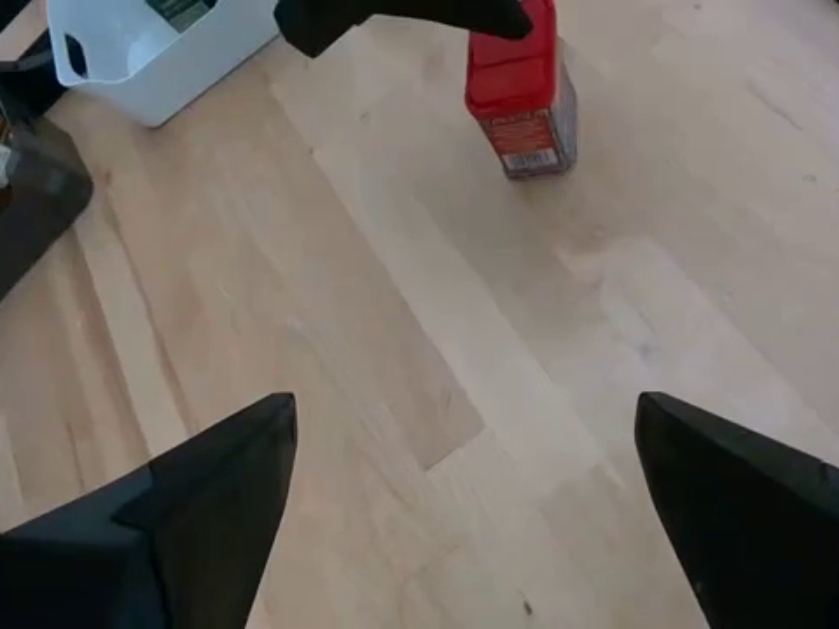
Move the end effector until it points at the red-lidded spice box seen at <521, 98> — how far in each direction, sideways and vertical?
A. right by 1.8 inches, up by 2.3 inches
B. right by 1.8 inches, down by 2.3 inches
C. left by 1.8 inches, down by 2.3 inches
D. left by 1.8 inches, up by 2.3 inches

A. right by 1.8 inches, up by 2.3 inches

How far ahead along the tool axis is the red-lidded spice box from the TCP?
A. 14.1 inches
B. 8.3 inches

B. 8.3 inches

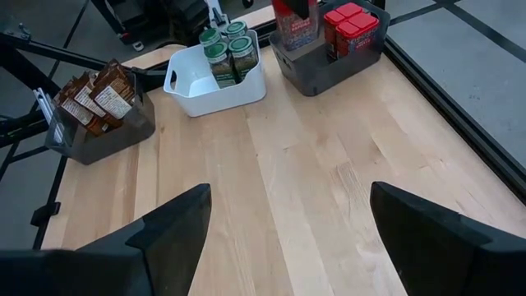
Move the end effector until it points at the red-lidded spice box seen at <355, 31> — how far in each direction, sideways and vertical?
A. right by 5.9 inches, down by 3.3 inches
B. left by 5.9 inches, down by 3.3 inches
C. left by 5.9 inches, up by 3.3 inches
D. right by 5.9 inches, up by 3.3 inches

D. right by 5.9 inches, up by 3.3 inches

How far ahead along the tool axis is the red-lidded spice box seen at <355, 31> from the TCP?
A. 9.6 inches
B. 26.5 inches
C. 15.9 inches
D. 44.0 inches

C. 15.9 inches

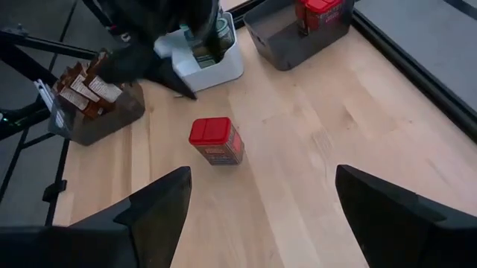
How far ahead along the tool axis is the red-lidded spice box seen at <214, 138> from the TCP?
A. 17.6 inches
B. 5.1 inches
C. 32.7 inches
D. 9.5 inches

D. 9.5 inches

